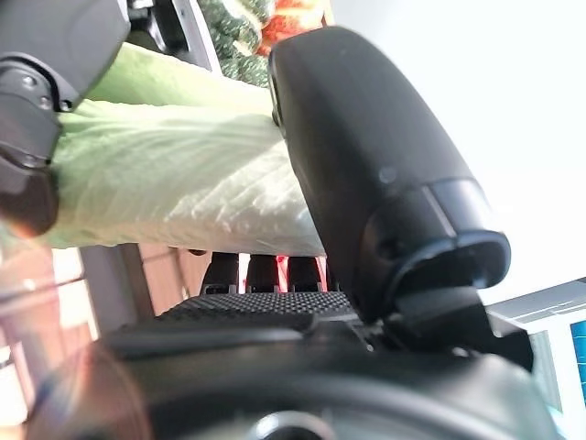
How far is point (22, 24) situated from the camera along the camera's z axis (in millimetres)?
93

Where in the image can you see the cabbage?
[175, 192]
